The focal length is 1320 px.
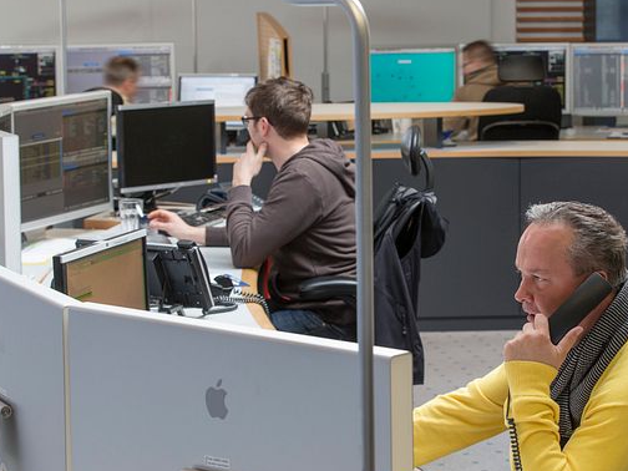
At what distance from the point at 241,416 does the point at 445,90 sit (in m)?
6.33

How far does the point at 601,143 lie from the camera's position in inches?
234

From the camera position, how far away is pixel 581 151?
223 inches

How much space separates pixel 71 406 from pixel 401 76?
20.1 ft

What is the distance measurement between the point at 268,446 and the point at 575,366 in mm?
810

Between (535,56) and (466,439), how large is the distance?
5.67 m

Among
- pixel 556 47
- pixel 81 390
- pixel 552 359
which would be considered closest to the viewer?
pixel 81 390

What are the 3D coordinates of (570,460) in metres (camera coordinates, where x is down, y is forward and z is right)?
(0.34, 1.96, 0.38)

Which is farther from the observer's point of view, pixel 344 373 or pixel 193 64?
pixel 193 64

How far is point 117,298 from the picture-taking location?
2.82m

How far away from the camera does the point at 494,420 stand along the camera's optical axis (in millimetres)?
2242

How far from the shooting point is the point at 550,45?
25.4ft

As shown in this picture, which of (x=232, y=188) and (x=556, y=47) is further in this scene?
(x=556, y=47)

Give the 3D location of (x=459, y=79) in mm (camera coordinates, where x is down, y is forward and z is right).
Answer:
(-921, 7713, 855)

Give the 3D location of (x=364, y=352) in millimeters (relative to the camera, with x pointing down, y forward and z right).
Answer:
(110, 1247, 48)

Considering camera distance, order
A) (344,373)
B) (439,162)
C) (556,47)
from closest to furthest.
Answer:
(344,373) → (439,162) → (556,47)

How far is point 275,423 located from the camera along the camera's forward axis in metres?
1.34

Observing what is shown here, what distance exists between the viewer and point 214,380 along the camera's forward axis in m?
1.39

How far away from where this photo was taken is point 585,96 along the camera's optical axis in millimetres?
7769

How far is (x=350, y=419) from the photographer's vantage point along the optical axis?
4.18 feet

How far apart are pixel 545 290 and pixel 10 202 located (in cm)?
122

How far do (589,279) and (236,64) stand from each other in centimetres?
693

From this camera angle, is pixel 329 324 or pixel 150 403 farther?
pixel 329 324
